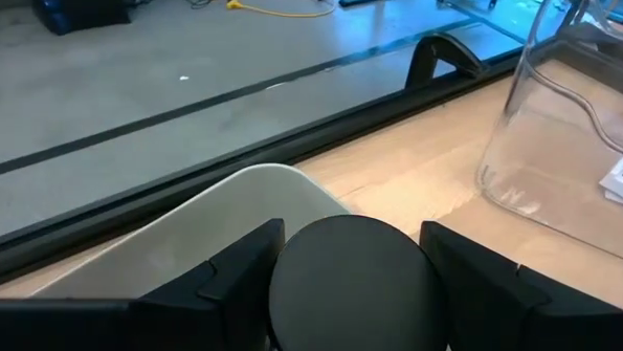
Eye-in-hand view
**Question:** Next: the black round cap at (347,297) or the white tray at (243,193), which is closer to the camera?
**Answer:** the black round cap

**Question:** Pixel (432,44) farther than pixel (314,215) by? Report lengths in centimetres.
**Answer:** 19.1 centimetres

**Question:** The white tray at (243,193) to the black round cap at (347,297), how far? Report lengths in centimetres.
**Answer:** 9.6 centimetres

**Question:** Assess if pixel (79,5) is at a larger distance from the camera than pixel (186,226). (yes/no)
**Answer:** yes

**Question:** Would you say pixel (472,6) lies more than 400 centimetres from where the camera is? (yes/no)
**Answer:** no

